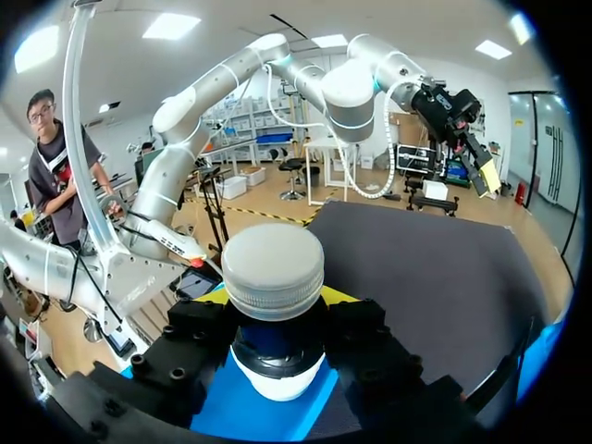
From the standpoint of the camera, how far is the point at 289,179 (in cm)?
329.4

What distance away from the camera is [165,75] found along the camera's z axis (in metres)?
2.716

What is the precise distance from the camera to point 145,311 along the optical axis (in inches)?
13.81

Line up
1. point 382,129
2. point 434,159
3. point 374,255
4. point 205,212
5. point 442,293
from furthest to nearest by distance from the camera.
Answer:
point 382,129 > point 205,212 > point 434,159 > point 374,255 > point 442,293

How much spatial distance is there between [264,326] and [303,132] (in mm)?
4439

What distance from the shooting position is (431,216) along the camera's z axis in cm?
44.2

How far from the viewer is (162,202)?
1.358 feet

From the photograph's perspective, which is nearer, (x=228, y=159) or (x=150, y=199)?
(x=150, y=199)

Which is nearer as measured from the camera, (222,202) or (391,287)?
(391,287)

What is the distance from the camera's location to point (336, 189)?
107.90 inches

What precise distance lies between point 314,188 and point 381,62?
2.620 m

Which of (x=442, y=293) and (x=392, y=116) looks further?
(x=392, y=116)

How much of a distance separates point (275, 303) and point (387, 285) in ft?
0.931

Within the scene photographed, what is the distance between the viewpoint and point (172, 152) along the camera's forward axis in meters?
0.443

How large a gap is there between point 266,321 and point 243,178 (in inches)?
116.37

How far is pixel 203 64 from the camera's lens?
9.388 ft

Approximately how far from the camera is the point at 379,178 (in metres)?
3.009

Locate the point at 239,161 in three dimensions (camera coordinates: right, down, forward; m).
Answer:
(-1.247, -1.501, 5.110)

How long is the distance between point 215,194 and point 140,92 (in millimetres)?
4262

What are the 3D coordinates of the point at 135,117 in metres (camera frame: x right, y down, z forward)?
(-4.297, -2.863, 3.851)

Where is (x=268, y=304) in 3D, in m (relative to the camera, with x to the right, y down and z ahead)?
(-0.006, 0.035, 0.071)

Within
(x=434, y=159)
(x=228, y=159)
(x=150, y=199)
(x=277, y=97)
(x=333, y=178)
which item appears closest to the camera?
(x=150, y=199)

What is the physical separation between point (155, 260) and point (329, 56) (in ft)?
15.075
